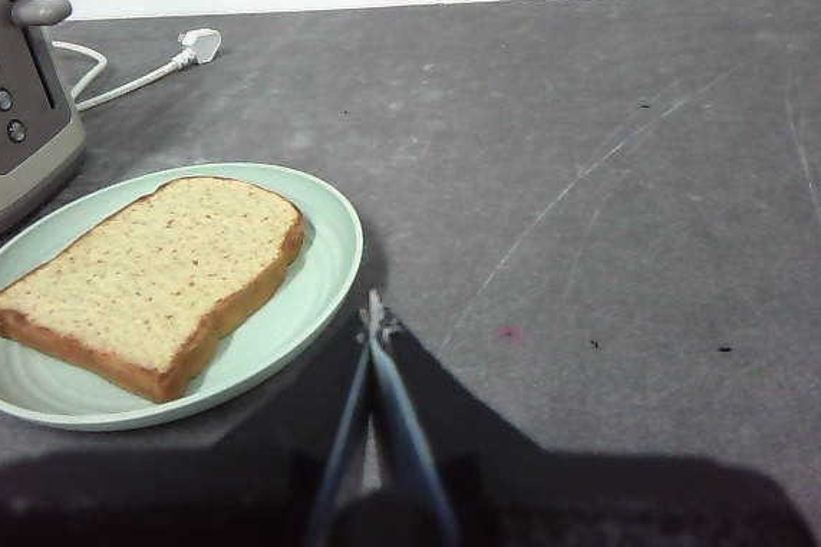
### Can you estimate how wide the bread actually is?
5.4 inches

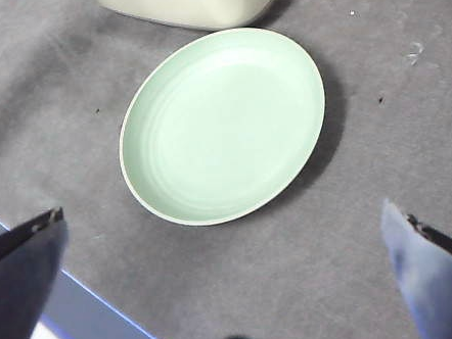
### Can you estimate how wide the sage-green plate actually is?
7.7 inches

